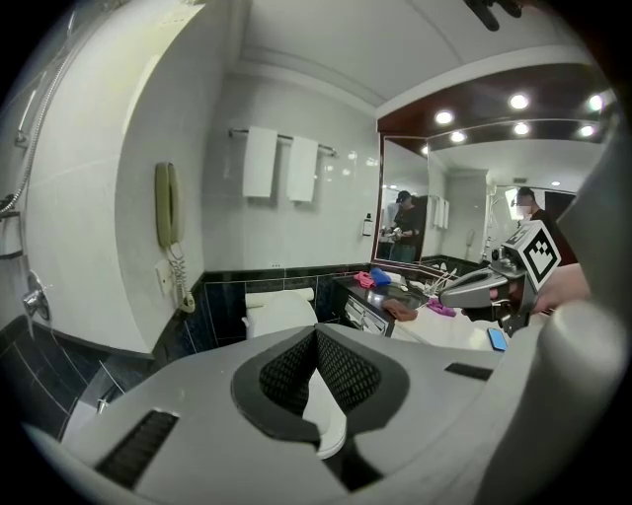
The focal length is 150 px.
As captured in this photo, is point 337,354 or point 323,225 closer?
point 337,354

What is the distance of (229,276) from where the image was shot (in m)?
0.761

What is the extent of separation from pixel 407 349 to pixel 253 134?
87.9cm

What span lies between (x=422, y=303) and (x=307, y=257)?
2.414 feet

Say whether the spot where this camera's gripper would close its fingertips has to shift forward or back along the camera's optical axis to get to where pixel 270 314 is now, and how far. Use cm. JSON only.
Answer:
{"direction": "forward", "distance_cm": 57.1}

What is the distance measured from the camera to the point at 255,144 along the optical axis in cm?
60.1

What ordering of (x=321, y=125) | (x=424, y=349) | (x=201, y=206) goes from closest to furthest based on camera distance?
1. (x=424, y=349)
2. (x=201, y=206)
3. (x=321, y=125)

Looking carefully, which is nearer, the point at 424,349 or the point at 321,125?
the point at 424,349

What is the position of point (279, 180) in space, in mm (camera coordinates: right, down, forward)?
(-187, -387, 768)

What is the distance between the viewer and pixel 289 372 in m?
0.072

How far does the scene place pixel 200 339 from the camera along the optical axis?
523 millimetres

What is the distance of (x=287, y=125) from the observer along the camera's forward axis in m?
0.708

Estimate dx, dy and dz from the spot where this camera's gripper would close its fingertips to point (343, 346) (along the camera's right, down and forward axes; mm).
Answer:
(9, 1, -35)

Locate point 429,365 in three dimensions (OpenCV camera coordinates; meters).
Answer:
(0.052, 0.052, 0.047)

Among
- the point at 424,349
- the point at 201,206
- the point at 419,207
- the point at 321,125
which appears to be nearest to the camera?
the point at 424,349

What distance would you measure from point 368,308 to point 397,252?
0.602 m

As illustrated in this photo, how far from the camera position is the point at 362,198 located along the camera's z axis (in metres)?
1.022

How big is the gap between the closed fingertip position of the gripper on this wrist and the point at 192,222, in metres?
0.699

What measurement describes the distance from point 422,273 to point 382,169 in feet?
2.883

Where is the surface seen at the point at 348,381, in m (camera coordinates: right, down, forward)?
(0.019, 0.073, 0.067)

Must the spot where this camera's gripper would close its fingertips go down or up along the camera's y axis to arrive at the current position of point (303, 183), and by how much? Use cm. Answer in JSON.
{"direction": "up", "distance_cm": 40.3}

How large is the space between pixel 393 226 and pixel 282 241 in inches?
33.71

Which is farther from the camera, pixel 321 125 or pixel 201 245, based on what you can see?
pixel 321 125

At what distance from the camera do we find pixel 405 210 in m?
1.042

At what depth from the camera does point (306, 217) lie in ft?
2.884

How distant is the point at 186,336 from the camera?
15.26 inches

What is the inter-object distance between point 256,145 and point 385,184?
3.139ft
